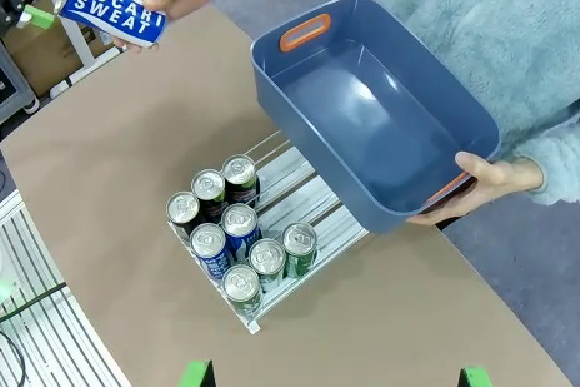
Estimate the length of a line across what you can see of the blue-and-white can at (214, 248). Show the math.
Actual size ≈ 4.5 cm
Opposite edges: (198, 259), (225, 243)
Apparent size = √((225 - 198)² + (259 - 243)²) = 31 px
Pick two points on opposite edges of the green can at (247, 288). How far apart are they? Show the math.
Actual size ≈ 4.8 cm
Opposite edges: (228, 298), (259, 283)
Apparent size = √((259 - 228)² + (298 - 283)²) = 34 px
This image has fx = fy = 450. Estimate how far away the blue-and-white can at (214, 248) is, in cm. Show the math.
Depth = focal length × actual size / apparent size = 450 × 4.5 / 31 = 65.3 cm
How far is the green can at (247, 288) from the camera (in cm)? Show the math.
Depth = focal length × actual size / apparent size = 450 × 4.8 / 34 = 63.5 cm
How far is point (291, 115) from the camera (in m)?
0.506
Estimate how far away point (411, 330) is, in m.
0.749
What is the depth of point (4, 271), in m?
0.834
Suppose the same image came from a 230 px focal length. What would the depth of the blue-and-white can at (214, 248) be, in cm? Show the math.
Depth = focal length × actual size / apparent size = 230 × 4.5 / 31 = 33.4 cm
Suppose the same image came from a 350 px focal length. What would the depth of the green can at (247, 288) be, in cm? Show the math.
Depth = focal length × actual size / apparent size = 350 × 4.8 / 34 = 49.4 cm
